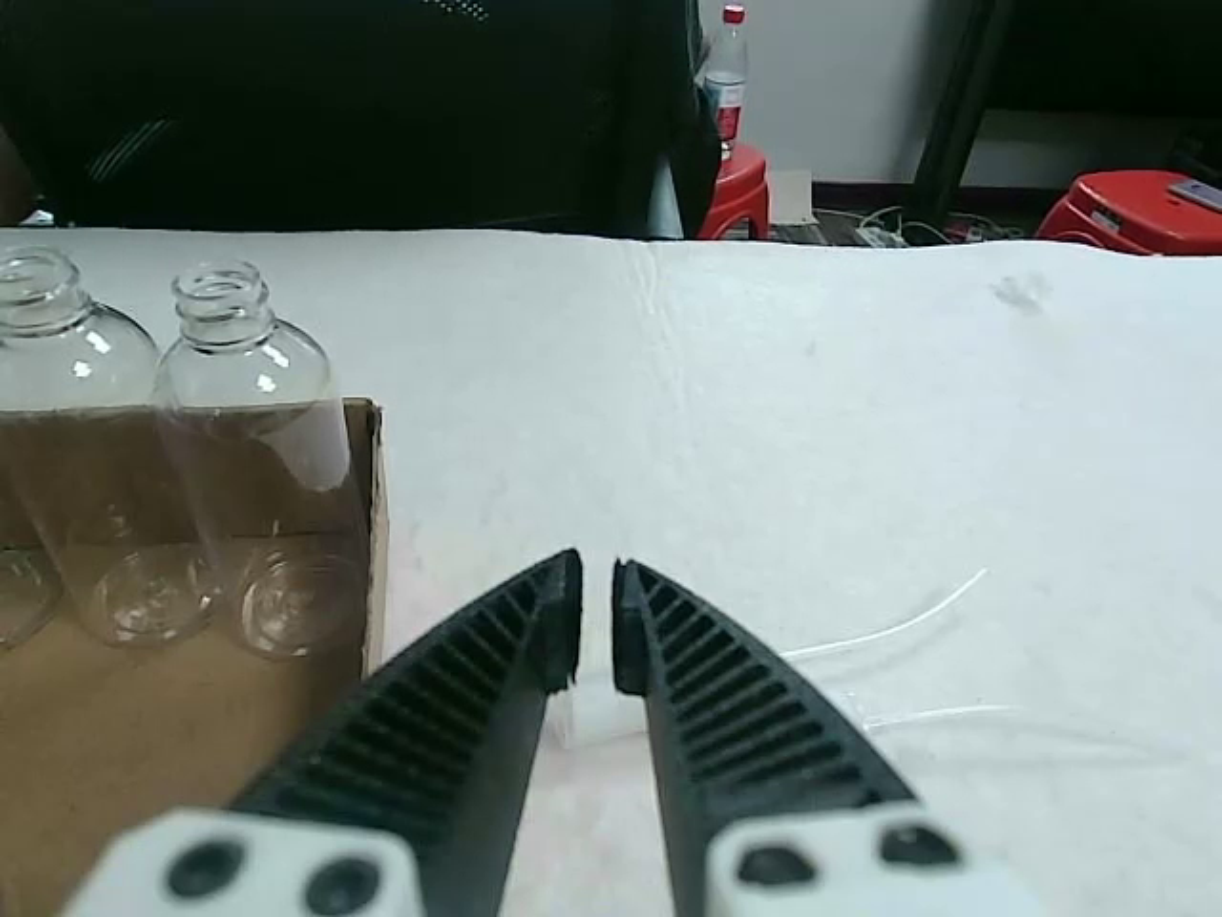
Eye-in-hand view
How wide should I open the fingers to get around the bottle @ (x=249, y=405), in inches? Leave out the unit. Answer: 1.6
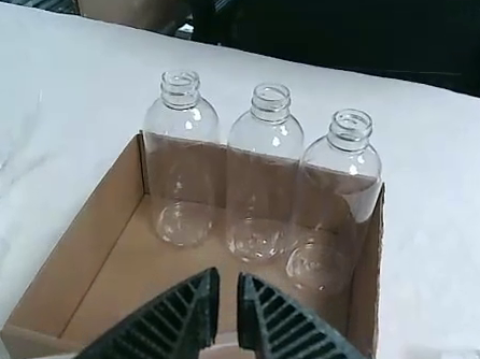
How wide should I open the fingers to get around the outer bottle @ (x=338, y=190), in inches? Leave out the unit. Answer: 1.6
